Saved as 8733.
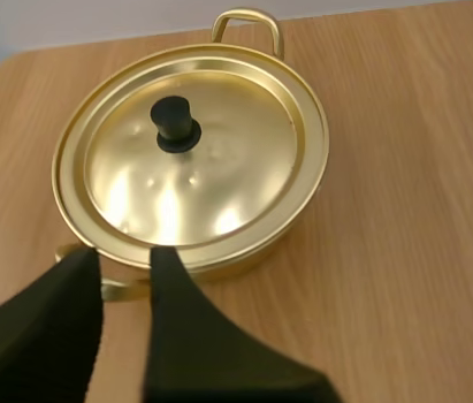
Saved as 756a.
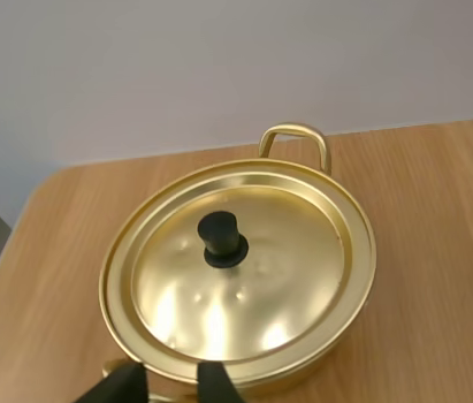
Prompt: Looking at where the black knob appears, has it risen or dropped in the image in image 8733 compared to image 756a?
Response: Risen

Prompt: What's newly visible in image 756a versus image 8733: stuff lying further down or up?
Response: Up

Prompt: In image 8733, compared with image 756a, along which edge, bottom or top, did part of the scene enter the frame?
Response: Bottom

